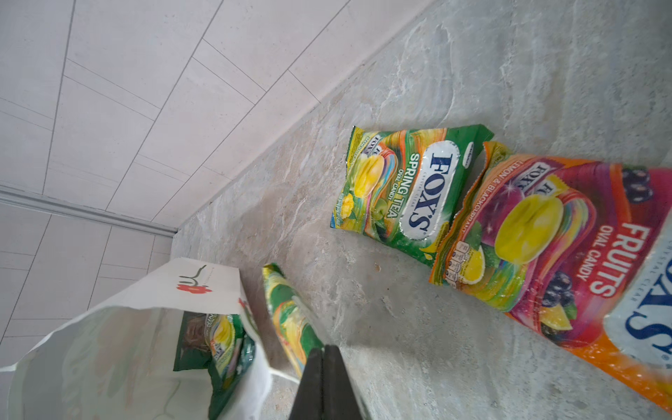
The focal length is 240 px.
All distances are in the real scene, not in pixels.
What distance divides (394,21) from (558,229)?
35.9 centimetres

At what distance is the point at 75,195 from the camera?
0.663 meters

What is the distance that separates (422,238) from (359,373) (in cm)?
16.1

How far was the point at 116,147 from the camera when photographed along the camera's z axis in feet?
1.735

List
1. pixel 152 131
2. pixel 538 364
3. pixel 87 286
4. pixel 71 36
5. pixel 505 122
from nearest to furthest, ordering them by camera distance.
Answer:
1. pixel 538 364
2. pixel 505 122
3. pixel 71 36
4. pixel 152 131
5. pixel 87 286

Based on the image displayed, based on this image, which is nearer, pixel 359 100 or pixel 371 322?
pixel 371 322

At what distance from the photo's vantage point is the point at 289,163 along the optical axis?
46.7 centimetres

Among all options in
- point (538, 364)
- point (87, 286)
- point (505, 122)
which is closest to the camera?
point (538, 364)

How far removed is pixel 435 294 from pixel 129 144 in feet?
2.167

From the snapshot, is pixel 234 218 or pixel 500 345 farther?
pixel 234 218

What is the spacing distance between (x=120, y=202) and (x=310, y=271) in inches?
27.77

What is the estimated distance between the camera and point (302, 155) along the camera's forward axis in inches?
17.49

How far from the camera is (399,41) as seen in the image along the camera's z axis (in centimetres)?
35.0

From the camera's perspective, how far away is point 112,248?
2.485 feet

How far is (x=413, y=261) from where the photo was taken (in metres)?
0.260

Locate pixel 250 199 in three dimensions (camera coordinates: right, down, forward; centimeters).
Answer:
(-16.8, -5.7, 53.5)

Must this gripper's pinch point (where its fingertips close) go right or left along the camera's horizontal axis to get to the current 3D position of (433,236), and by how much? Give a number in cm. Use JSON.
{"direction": "right", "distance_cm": 10.7}

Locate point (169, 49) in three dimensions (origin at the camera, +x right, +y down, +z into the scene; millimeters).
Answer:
(-241, -258, 367)

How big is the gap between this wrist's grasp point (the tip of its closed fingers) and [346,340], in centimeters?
21.4

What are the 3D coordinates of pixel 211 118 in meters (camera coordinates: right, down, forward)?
(-0.232, -0.207, 0.484)

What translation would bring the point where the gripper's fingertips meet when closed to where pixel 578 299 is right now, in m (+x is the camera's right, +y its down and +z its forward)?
(0.168, -0.006, 0.059)

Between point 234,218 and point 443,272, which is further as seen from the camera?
point 234,218

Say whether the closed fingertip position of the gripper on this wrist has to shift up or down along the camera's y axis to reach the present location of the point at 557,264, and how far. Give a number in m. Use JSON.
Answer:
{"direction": "up", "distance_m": 0.026}

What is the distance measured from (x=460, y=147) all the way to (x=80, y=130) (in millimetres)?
687

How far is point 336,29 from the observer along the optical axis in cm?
36.5

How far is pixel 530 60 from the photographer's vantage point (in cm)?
23.0

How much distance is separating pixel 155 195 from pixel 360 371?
733 mm
